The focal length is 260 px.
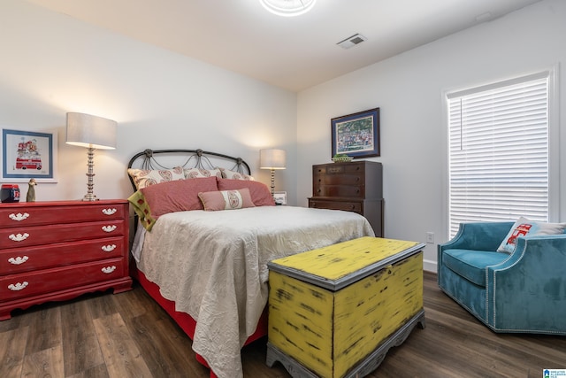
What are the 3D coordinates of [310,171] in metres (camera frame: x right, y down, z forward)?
(0.46, -0.29, 4.39)

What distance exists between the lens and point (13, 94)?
231cm

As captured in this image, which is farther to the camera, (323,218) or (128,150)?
(128,150)

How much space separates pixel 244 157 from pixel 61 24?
2362 millimetres

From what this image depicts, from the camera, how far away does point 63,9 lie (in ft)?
8.07

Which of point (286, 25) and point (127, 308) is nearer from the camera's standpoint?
point (127, 308)

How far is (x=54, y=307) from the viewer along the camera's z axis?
210 cm

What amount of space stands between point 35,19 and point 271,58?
2.34 m

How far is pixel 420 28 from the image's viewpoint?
8.93 feet

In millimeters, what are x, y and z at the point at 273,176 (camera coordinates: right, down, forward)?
(-144, -192, 4070)

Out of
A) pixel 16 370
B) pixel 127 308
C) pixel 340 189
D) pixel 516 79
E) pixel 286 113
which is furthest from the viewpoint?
pixel 286 113

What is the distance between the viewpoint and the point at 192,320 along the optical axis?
157 cm

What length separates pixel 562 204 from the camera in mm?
2215

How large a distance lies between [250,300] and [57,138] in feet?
8.25

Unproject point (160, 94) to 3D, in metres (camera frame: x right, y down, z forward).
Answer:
(-1.46, -1.13, 3.14)

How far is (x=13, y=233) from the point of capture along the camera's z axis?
1949mm

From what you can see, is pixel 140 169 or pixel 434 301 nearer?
pixel 434 301

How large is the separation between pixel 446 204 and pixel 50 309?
378 centimetres

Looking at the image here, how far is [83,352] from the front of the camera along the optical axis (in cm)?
152

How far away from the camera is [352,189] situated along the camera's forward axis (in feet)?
10.6

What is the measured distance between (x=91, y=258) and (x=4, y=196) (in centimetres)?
77

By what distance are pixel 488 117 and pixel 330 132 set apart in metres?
1.95

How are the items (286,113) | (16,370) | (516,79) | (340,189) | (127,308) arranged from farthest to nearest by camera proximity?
1. (286,113)
2. (340,189)
3. (516,79)
4. (127,308)
5. (16,370)
